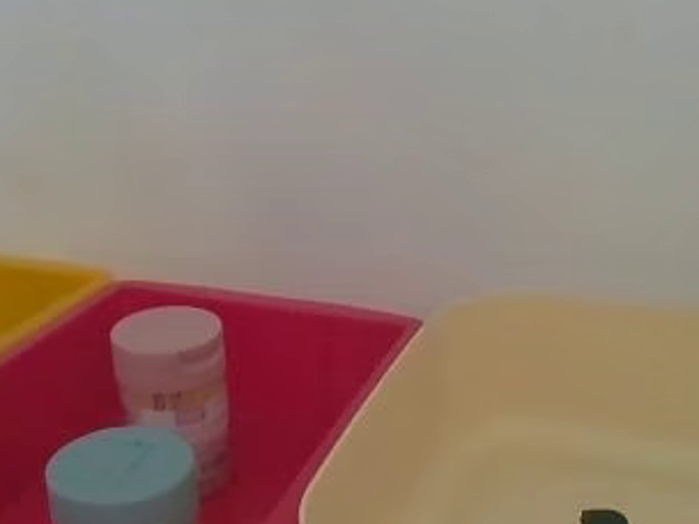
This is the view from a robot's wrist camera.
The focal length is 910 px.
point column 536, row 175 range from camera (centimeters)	47.4
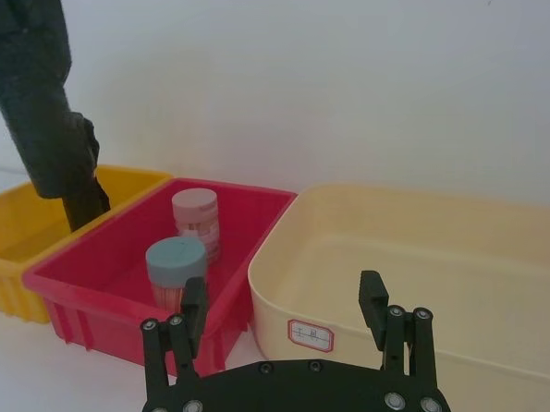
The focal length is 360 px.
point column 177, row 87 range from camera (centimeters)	51.6
